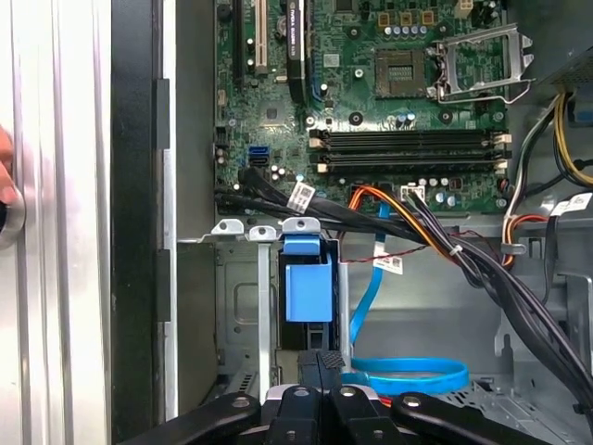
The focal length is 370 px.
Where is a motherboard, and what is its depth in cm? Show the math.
Location: (330, 102)
Edge pixels: (216, 106), (505, 106)
Apparent size = 505 - 216 = 289 px
Real size ~ 24.2 cm
Distance = focal length * real size / apparent size = 370 * 24.2 / 289 = 31.0 cm
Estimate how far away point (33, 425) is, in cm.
33.7
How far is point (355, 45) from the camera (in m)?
0.312
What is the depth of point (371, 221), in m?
0.248
